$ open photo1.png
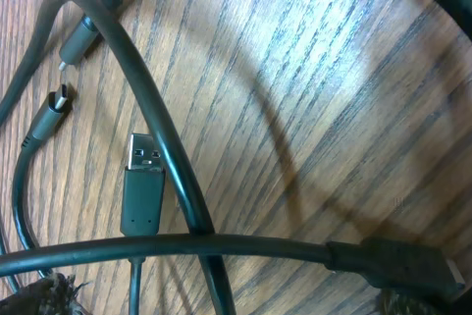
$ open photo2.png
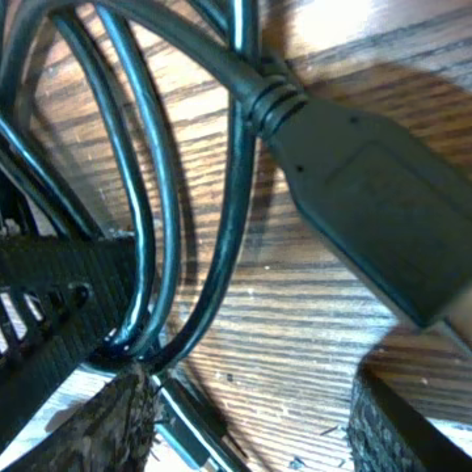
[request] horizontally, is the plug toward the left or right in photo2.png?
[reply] right
